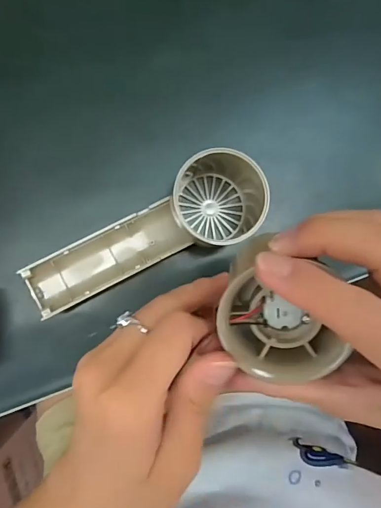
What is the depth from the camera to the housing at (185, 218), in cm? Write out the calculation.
Edges: (30, 291), (265, 174)
Real size across the line of sight ≈ 16.9 cm
Size in pixels = √((265 − 30)² + (291 − 174)²) = 263 px
Focal length ≈ 390 px
Depth = focal length × real size ÷ size in pixels = 390 × 16.9 ÷ 263 = 25.1 cm
